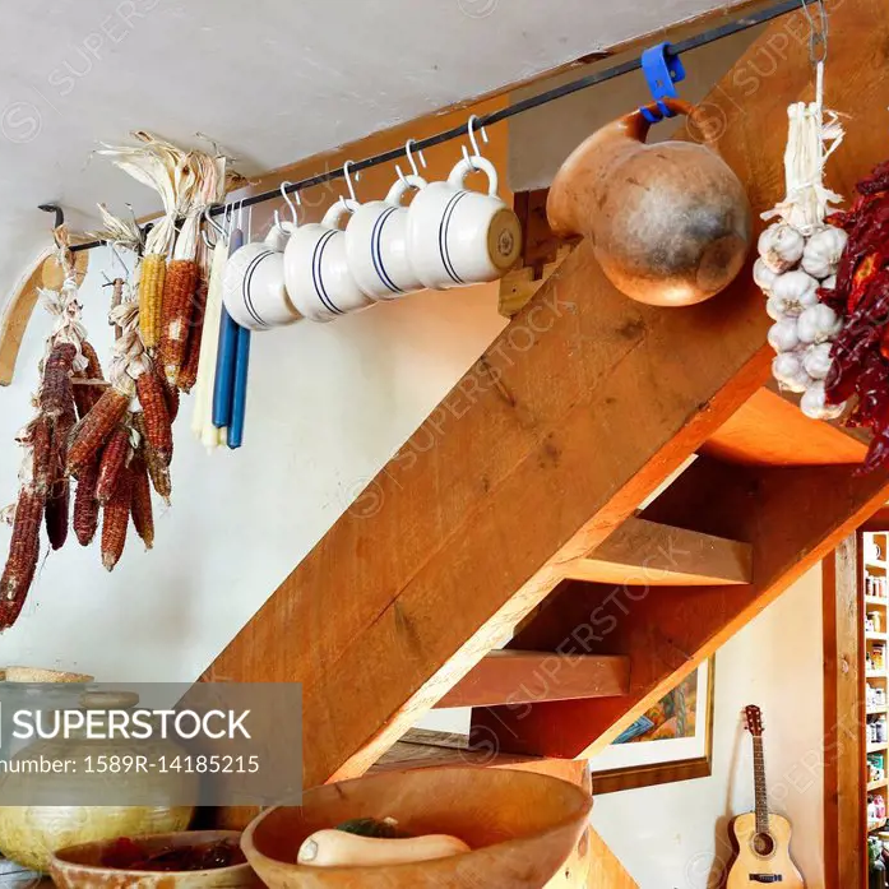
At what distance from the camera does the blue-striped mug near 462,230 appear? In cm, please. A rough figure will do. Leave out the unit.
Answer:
126
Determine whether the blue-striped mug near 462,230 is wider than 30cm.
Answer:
Nope
